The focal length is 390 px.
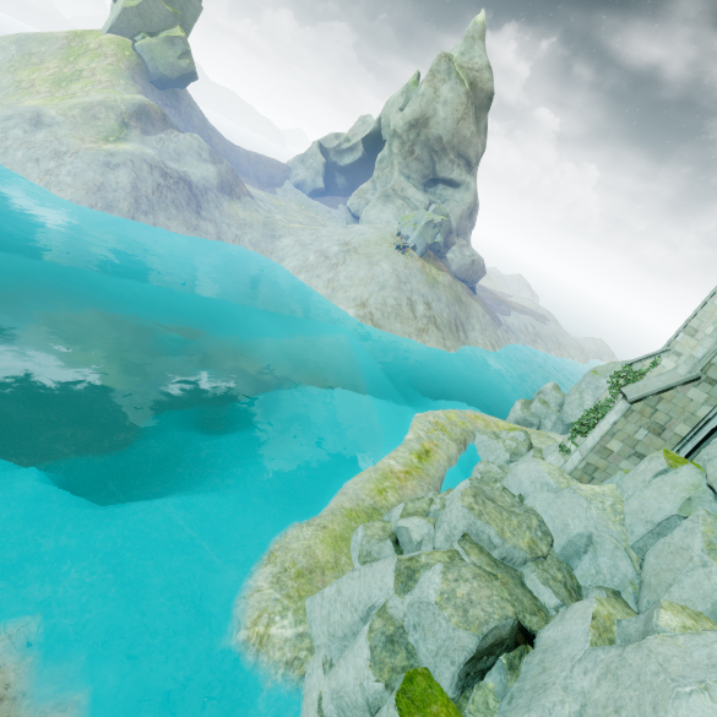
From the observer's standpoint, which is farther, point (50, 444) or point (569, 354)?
point (569, 354)

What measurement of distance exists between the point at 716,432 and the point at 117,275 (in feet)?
116

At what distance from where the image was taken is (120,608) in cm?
1026

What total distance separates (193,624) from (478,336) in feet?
144

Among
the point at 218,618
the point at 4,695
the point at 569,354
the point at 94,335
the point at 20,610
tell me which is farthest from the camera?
the point at 569,354

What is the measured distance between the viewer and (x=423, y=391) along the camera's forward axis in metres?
37.5

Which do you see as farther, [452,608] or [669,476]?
[669,476]

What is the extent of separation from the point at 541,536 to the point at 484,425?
16.2m

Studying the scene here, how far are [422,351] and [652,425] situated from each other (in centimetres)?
2580

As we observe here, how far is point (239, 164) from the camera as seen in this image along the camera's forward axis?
6104 centimetres

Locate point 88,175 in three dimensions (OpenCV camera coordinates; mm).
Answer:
(-22093, -14979, 32454)

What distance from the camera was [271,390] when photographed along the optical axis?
26800 mm

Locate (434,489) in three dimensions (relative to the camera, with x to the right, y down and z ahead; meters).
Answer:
(3.75, 6.45, 19.23)

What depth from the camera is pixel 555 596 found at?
10.5 m

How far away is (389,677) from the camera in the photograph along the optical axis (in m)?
8.41

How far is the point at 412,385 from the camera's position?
36.4 metres

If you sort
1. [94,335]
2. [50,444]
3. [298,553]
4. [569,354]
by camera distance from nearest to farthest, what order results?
[298,553], [50,444], [94,335], [569,354]

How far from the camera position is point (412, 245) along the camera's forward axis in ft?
143

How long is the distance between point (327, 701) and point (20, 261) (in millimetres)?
32329

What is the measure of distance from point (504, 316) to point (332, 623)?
57737 mm

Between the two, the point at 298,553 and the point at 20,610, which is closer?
the point at 20,610

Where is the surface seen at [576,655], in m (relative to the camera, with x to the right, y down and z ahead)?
(4.42, 6.00, 7.86)

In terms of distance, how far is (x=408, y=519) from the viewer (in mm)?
13943
